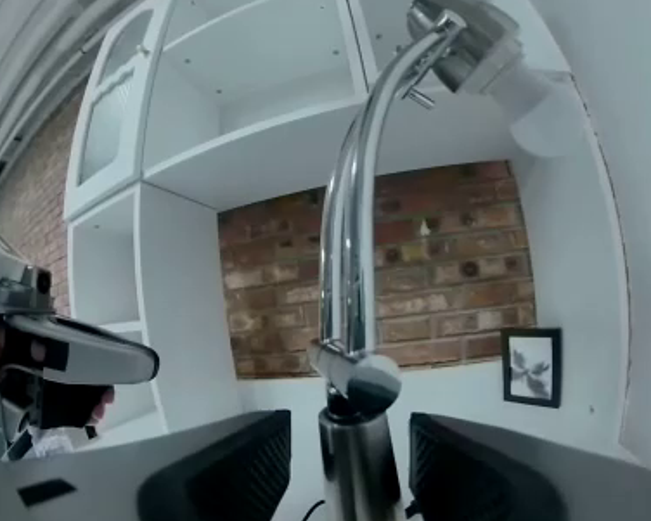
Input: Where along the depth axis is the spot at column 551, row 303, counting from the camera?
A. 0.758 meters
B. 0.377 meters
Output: B
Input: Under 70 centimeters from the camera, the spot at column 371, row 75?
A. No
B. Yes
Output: B
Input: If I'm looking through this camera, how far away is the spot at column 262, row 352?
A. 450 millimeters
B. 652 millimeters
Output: B
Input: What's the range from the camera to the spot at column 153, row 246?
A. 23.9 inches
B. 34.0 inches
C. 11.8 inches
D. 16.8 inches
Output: D
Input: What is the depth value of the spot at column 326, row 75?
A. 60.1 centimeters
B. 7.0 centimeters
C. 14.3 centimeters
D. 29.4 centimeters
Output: A
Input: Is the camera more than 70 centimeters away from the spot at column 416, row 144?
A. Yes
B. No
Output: B
